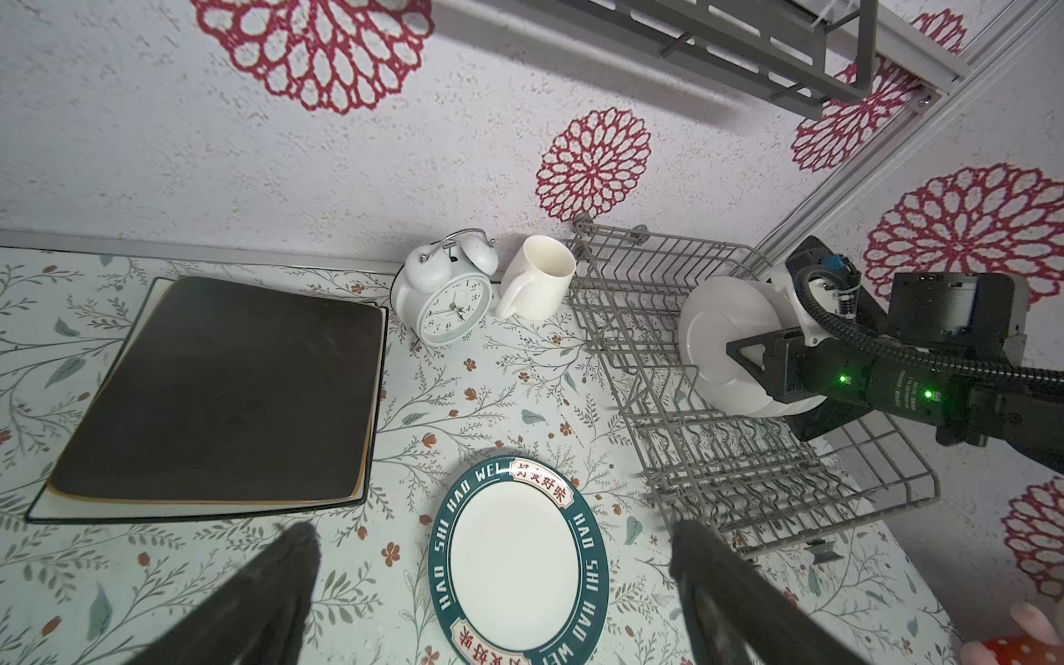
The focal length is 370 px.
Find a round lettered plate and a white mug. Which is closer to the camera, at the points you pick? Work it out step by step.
Round lettered plate: at (518, 566), depth ≈ 35.0 cm
White mug: at (537, 278), depth ≈ 47.3 cm
Comparison: 35.0 < 47.3
Answer: round lettered plate
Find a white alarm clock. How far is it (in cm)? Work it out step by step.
Location: (441, 287)
Edge pixels: (407, 324), (492, 239)
Size in the image = √((492 − 407)² + (324 − 239)²) = 120 px
Physical size ≈ 12.4 cm
Depth = focal length × physical size / size in the image = 370 × 12.4 / 120 = 38.2 cm
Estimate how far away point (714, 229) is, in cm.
66.9
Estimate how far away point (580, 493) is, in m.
0.398
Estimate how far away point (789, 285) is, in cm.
41.0
